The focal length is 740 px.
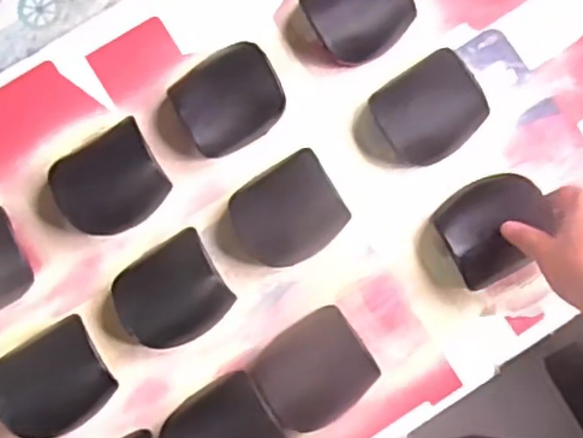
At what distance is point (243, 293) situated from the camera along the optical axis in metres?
0.656

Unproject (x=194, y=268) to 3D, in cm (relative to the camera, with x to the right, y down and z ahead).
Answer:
(-8.2, 4.2, 61.6)

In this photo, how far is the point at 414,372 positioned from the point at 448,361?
3.2cm

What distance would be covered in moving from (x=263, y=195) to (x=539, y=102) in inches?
10.83

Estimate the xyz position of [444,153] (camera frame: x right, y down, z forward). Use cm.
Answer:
(13.8, -5.9, 66.9)

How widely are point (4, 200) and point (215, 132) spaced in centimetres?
20.2

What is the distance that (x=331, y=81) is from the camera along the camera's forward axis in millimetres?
692

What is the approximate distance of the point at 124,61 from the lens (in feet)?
2.251

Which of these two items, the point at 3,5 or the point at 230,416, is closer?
the point at 230,416

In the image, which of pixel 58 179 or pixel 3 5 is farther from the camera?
pixel 3 5

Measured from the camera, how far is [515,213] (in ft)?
2.092

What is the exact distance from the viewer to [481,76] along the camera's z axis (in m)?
0.694

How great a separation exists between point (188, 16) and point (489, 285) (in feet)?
1.229

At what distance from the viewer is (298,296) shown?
65.8cm

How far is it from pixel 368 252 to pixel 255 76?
0.186m

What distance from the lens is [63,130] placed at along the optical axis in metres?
0.675

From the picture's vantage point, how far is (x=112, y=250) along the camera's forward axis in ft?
2.181

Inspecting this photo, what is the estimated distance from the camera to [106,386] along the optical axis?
619mm

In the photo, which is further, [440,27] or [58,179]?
[440,27]

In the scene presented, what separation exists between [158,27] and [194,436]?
0.374 m

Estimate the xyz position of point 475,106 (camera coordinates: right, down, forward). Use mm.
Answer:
(165, -101, 666)
